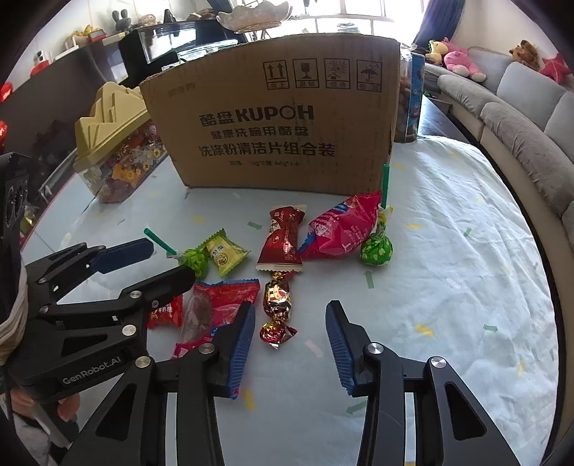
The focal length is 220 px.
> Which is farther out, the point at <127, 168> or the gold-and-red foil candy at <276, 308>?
The point at <127, 168> is the farther one.
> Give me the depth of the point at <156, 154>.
Somewhere near 12.3 inches.
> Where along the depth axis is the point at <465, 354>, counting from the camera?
4.1 inches from the camera.
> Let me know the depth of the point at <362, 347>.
I'd say 3.2 inches.
